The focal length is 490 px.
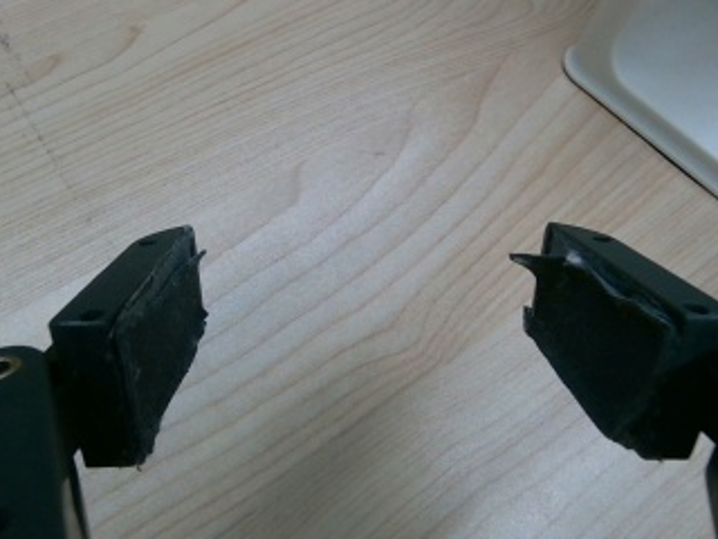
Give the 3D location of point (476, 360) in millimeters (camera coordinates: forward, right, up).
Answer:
(151, 36, -28)

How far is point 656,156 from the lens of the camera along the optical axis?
7.82 inches

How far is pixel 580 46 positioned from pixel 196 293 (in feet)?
0.636

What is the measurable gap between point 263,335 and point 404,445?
0.052 metres

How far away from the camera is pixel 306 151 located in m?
0.179

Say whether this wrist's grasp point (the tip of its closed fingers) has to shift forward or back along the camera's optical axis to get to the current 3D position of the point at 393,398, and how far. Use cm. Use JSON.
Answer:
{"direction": "forward", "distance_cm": 3.5}

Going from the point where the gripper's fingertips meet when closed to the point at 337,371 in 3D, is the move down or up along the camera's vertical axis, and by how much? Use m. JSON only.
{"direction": "down", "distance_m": 0.035}

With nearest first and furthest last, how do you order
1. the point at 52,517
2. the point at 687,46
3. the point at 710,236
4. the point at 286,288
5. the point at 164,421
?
the point at 52,517, the point at 164,421, the point at 286,288, the point at 710,236, the point at 687,46

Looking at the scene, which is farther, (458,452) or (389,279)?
(389,279)

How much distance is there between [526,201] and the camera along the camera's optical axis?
181 millimetres

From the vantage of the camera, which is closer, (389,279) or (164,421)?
(164,421)

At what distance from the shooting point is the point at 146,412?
0.251 ft

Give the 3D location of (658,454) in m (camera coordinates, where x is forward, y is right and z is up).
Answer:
(0.080, 0.048, -0.030)

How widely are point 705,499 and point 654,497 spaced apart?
15 millimetres

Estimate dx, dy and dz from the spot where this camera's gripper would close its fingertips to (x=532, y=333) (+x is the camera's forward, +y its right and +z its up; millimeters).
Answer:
(1, 38, -19)

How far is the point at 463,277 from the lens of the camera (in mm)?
163

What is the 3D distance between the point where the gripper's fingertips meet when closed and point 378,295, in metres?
0.051

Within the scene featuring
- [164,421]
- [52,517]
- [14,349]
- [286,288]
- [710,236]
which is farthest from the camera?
[710,236]

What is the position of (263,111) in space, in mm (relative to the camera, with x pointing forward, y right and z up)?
(185, -37, 61)

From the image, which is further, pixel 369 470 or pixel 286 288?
pixel 286 288

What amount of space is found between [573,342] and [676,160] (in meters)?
0.142

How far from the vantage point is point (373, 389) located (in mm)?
143

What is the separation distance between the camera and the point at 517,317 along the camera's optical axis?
15.9 cm

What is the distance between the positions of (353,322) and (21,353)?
95 millimetres

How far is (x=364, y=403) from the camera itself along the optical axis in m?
0.141

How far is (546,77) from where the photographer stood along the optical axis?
8.34 inches

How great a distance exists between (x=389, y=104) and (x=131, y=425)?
6.22 inches
